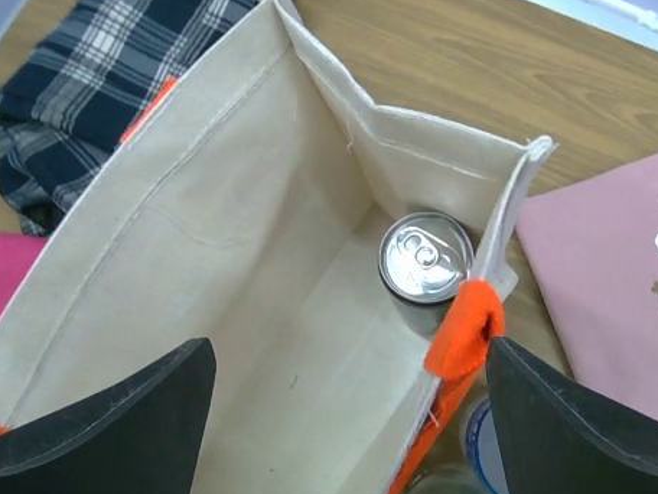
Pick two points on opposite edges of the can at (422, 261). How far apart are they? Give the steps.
True span: about 5.9 cm
Edges: (397, 306), (448, 217)
Apparent span = sqrt((448 - 397)^2 + (306 - 217)^2) = 103 px
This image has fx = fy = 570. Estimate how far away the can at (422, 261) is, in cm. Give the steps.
Distance from the camera = focal length * true span / apparent span = 570 * 5.9 / 103 = 32.7 cm
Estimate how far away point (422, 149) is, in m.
0.24
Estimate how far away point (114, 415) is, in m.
0.09
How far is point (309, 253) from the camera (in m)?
0.43
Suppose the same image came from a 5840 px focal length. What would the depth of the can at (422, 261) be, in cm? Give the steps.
Distance from the camera = focal length * true span / apparent span = 5840 * 5.9 / 103 = 334.5 cm
